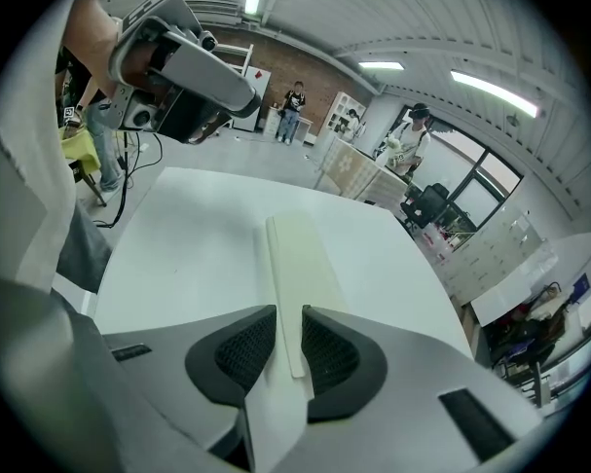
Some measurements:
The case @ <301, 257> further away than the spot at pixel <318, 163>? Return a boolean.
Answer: False
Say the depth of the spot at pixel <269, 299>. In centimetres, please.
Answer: About 13.3 centimetres.
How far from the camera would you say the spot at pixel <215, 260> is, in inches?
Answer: It's 5.4 inches away.
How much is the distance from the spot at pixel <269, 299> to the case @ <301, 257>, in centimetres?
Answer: Just about 5.3 centimetres.
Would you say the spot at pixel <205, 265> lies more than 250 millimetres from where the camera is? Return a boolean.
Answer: False
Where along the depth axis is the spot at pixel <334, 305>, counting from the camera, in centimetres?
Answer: Its depth is about 13.6 centimetres.
